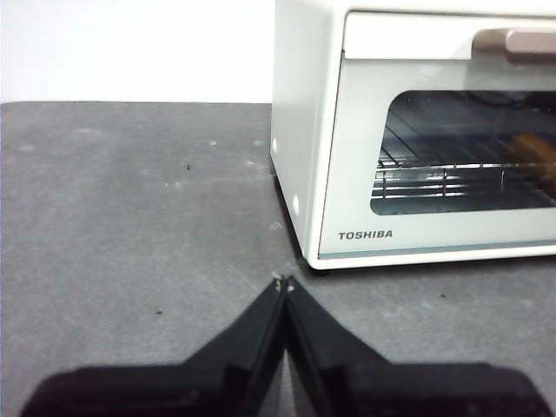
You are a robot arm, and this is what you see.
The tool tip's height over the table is 12 centimetres.
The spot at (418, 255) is 3 centimetres above the table.
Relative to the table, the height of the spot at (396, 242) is 4 centimetres.
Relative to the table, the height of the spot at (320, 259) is 3 centimetres.
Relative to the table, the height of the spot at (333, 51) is 17 centimetres.
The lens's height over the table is 21 centimetres.
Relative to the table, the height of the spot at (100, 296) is 0 centimetres.
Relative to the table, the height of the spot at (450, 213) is 7 centimetres.
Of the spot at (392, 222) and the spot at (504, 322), the spot at (392, 222) is higher.
